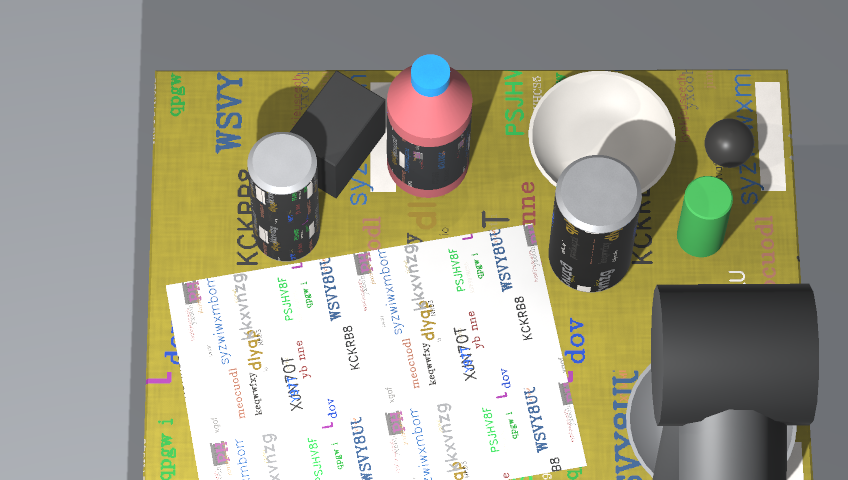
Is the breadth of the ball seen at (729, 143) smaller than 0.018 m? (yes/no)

no

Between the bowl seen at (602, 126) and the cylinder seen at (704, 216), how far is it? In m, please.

0.15

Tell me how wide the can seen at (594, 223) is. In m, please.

0.06

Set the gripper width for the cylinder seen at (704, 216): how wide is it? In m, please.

0.04

